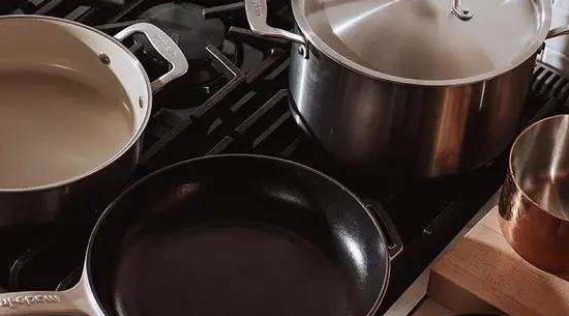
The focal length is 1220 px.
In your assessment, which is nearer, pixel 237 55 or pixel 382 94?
pixel 382 94

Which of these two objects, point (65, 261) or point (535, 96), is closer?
point (65, 261)

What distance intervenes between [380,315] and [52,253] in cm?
32

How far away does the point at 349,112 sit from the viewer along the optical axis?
119 centimetres

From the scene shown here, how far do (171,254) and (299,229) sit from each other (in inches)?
5.1

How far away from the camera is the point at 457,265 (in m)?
1.16

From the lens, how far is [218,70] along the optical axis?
4.49ft

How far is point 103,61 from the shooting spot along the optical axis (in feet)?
4.28

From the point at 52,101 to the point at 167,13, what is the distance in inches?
7.9

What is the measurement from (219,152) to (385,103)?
0.20 m

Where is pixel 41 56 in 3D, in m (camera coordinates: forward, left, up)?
(1.33, 0.26, 0.11)

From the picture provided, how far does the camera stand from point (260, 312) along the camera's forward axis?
1.13 metres

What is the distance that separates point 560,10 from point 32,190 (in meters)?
0.65

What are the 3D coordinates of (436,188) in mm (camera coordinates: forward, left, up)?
(1278, -159, -31)

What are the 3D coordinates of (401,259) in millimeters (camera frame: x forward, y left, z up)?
(1177, -114, -98)

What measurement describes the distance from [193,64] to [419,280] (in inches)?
14.3

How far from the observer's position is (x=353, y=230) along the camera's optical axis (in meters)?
1.19

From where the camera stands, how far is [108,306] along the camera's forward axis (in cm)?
111

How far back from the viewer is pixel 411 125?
1.18 m

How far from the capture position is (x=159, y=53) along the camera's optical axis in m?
1.29
